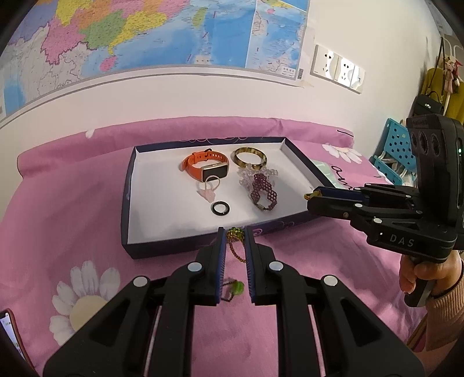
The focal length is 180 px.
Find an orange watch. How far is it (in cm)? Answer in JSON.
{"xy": [219, 169], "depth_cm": 25.8}
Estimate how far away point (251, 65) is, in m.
0.311
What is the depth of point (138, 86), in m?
0.267
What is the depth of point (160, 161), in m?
0.279
